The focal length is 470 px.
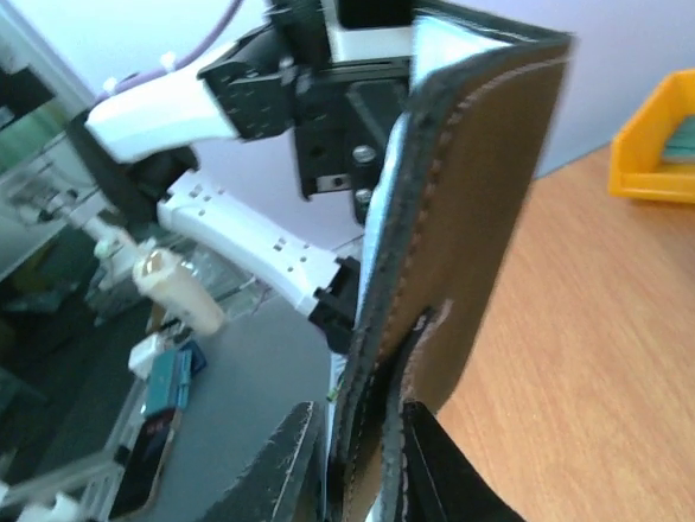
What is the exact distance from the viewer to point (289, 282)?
49.5 centimetres

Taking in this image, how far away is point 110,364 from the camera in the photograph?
317.9 centimetres

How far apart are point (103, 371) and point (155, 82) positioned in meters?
3.289

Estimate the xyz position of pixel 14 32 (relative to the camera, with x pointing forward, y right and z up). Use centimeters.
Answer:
(62.5, -44.4, 30.5)

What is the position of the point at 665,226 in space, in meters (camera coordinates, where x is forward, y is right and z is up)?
(0.504, 0.353, 0.039)

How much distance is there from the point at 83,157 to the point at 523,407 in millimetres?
489

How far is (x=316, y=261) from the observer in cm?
50.3

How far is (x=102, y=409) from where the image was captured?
278.0 cm

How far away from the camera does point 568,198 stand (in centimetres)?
62.4

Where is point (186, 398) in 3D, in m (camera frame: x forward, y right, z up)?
(0.761, -0.261, -0.223)

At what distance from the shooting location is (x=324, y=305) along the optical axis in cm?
48.5

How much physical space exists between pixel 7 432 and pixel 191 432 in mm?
3304

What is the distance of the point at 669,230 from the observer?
498 millimetres

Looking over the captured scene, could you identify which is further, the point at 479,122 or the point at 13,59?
the point at 13,59

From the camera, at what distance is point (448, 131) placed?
0.066 meters

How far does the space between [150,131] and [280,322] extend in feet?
1.467

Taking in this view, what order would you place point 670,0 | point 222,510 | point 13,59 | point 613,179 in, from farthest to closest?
point 13,59, point 670,0, point 613,179, point 222,510

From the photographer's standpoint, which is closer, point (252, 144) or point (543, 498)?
point (543, 498)

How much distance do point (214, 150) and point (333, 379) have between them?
0.404 m

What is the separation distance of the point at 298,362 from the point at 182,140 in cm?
38.8

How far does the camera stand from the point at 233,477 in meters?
0.586

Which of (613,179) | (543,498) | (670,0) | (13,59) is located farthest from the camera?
(13,59)

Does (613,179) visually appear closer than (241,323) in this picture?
Yes
